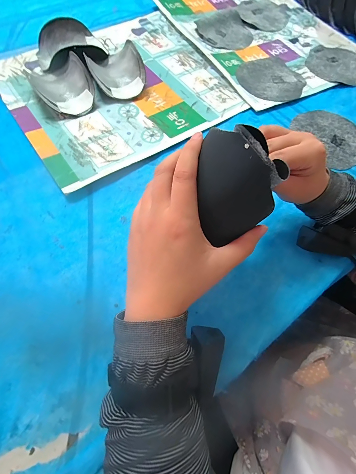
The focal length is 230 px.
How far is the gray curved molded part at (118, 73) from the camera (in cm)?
45.9
